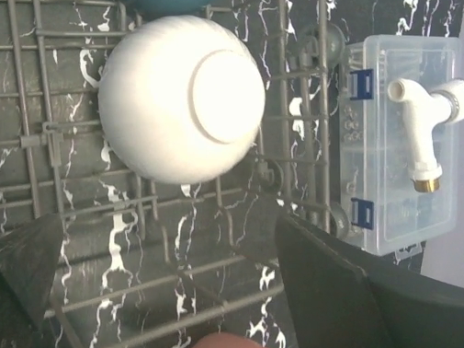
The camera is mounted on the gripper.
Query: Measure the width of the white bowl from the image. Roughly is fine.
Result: 0.10 m
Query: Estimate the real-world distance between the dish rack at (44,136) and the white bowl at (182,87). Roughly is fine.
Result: 0.10 m
